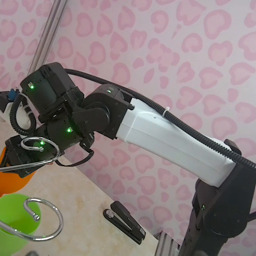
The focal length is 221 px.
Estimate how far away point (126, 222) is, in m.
0.712
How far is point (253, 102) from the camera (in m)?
0.635
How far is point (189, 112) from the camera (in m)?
0.708
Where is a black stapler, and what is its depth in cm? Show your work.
Location: (126, 220)
Edge pixels: (110, 208), (144, 236)
Size in the image = √((144 − 110)² + (236 − 208)²) = 44 px
Physical size ≈ 13.7 cm
Depth = focal length × physical size / size in the image = 221 × 13.7 / 44 = 68.8 cm
